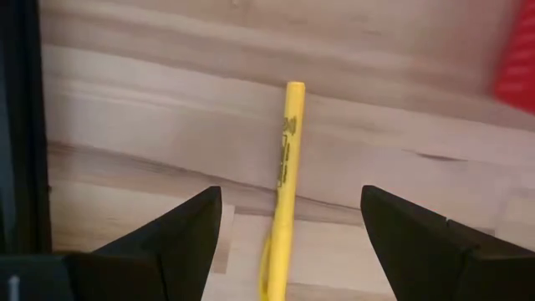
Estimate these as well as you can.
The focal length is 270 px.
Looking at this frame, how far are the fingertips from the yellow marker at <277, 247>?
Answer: 5.7 cm.
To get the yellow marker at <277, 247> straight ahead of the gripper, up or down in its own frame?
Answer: Down.
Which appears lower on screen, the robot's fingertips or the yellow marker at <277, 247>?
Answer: The yellow marker at <277, 247>.
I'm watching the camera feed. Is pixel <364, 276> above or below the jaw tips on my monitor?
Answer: Below.
